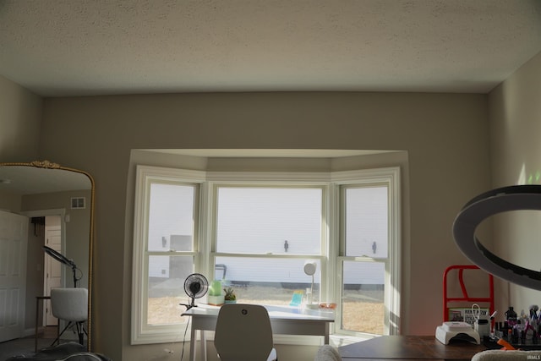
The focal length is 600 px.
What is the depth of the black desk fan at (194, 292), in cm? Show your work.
Edge pixels: (194, 272), (194, 307)
Actual size ≈ 30.5 cm
Size in pixels = 307 - 272 = 35 px
Distance = focal length × actual size / size in pixels = 600 × 30.5 / 35 = 522.9 cm
